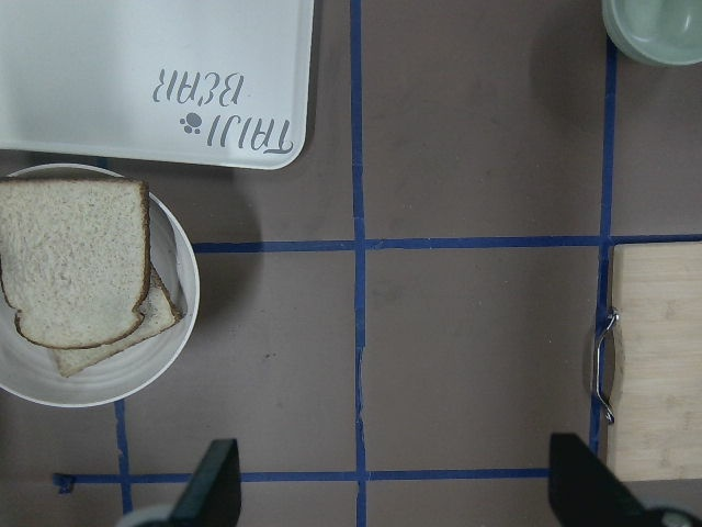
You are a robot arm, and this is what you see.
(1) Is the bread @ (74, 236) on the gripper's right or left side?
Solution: left
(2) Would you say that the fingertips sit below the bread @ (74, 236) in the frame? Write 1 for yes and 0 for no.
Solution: 1
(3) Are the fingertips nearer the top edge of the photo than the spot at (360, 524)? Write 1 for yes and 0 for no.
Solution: 1
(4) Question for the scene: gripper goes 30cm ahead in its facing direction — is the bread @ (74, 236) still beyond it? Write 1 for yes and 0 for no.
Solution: 0
